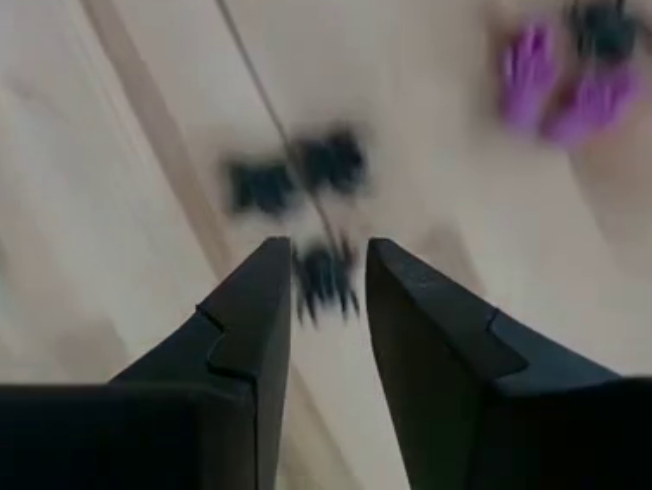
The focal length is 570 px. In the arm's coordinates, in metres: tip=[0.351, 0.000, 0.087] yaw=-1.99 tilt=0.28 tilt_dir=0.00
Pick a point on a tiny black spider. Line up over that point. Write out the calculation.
Tiny black spider: at (331, 158)
Spot straight below the gripper: (348, 202)
Gap right in the picture ~ -0.007 m
Gap up in the picture ~ 0.015 m
Picture right, in the arm's axes = (cos(yaw), sin(yaw)) = (cos(-1.99), sin(-1.99)) = (-0.407, -0.913)
Picture up, in the arm's axes = (-sin(yaw), cos(yaw)) = (0.913, -0.407)
Move = gap right * picture right + gap up * picture up = -0.007 * (-0.407, -0.913) + 0.015 * (0.913, -0.407) = (0.017, 0.000) m
Target = tip + move = (0.351, 0.000) + (0.017, 0.000) = (0.368, 0.000) m
Distance to move = sqrt(0.017**2 + 0.000**2) = 0.017 m
Lined up before the move (within 0.02 m)? 0.017 < 0.02, so yes
